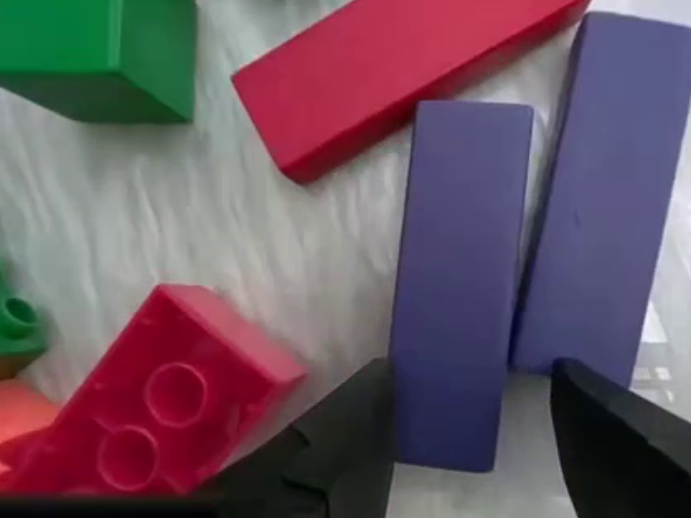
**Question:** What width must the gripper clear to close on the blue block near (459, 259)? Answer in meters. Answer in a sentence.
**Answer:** The breadth of the blue block near (459, 259) is about 0.023 meters.

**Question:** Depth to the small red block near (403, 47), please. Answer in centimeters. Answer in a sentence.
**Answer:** The small red block near (403, 47) lies at roughly 11.0 centimeters from the camera.

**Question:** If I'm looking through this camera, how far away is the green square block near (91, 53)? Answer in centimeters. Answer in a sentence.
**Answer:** The depth of the green square block near (91, 53) is 9.8 centimeters.

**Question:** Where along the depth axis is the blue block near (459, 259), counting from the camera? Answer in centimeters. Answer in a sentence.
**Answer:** In this image, the depth of the blue block near (459, 259) is roughly 10.7 centimeters.

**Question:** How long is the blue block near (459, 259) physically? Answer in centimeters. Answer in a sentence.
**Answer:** The overall length of the blue block near (459, 259) works out to 7.3 centimeters.

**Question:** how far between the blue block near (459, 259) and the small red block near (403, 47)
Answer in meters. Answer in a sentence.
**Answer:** Taking depth into account, the blue block near (459, 259) and the small red block near (403, 47) are 0.046 meters apart.

